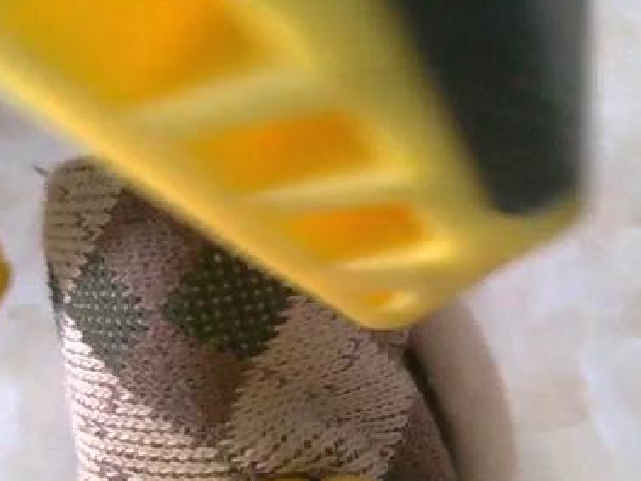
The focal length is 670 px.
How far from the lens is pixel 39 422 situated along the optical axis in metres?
0.131

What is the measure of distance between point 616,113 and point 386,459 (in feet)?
0.321

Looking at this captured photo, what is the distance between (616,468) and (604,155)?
66 mm

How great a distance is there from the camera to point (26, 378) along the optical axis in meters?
0.135

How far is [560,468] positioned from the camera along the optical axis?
0.123 metres

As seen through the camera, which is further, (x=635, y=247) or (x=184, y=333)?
(x=635, y=247)

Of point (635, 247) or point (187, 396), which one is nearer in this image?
point (187, 396)

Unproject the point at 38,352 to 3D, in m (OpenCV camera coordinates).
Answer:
(-0.059, 0.023, 0.137)

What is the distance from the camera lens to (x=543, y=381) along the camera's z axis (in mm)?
129

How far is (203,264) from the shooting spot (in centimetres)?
9.0

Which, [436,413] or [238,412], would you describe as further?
[436,413]

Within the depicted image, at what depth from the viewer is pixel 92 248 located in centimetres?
9.5

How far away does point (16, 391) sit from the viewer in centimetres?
13.4

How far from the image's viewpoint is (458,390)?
0.129m

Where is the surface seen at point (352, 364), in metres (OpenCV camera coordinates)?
(0.005, 0.018, 0.098)

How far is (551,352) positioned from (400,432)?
43 mm

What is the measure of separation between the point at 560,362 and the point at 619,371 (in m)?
0.011

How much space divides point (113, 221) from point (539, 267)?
8.7 cm

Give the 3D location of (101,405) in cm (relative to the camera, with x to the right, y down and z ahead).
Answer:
(-3.1, 2.3, 9.3)

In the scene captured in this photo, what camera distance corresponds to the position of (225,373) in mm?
90
